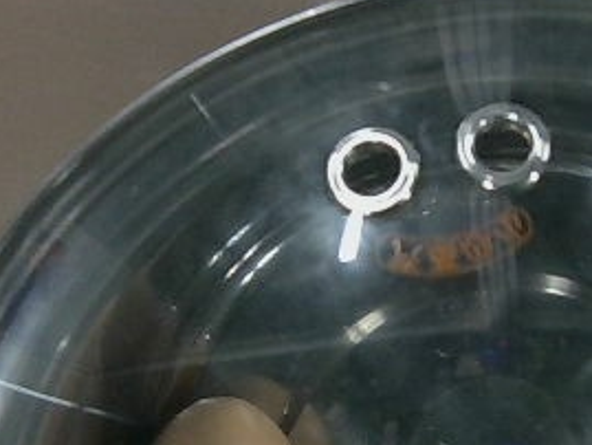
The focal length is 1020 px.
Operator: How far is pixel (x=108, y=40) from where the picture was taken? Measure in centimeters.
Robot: 33.4 cm
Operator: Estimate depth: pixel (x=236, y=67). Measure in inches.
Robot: 7.8 in
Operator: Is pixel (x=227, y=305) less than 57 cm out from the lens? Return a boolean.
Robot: true
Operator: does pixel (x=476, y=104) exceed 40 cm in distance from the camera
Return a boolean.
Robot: false
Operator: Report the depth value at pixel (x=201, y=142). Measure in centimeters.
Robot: 20.8 cm
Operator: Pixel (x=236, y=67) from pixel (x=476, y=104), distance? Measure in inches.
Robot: 2.2 in
